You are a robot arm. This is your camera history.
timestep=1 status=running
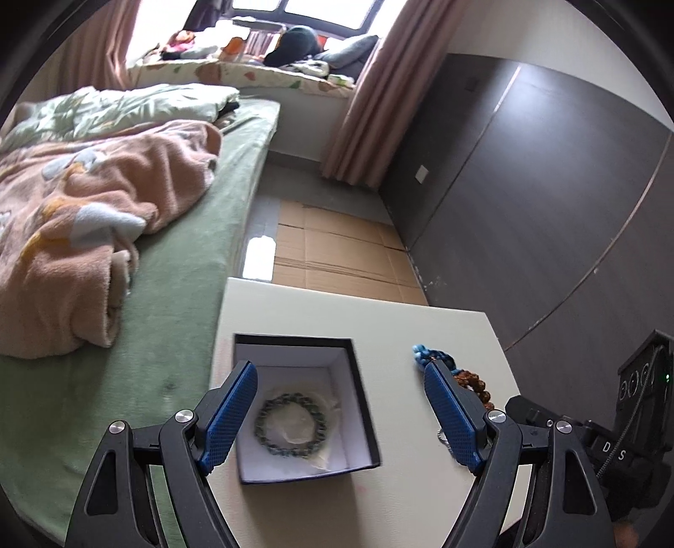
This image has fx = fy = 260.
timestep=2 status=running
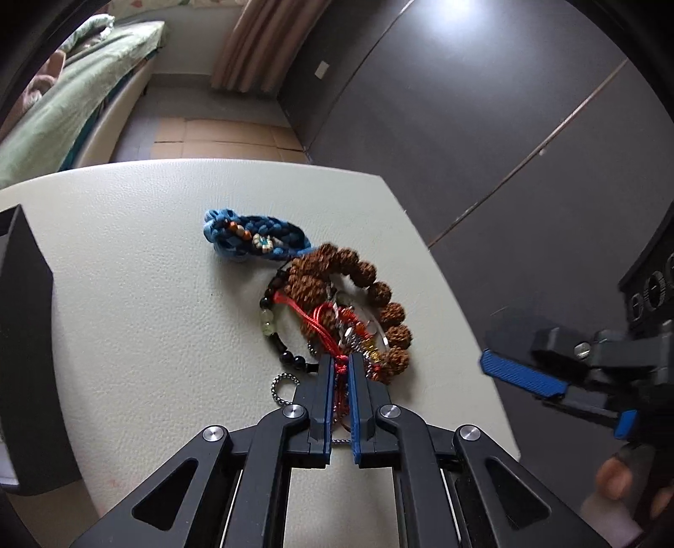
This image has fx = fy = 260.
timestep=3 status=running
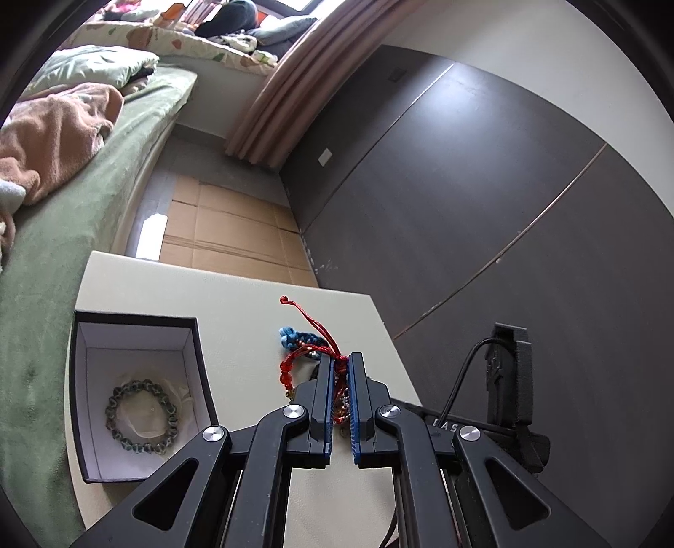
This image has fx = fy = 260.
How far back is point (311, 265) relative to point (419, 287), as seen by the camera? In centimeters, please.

~43.2 centimeters

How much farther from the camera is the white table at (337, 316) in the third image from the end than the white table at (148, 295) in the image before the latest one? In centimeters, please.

20.8 centimeters

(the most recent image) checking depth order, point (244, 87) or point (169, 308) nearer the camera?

Point (169, 308)

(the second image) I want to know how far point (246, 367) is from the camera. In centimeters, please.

~12.7 centimeters

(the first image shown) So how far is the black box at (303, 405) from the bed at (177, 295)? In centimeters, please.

~18.5 centimeters

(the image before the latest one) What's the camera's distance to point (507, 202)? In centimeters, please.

~46.5 centimeters

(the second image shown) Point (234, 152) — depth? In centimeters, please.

~86.8 centimeters

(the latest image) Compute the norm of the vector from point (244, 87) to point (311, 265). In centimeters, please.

~118.3 centimeters

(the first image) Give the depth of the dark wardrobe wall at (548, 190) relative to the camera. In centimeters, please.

~58.6 centimeters

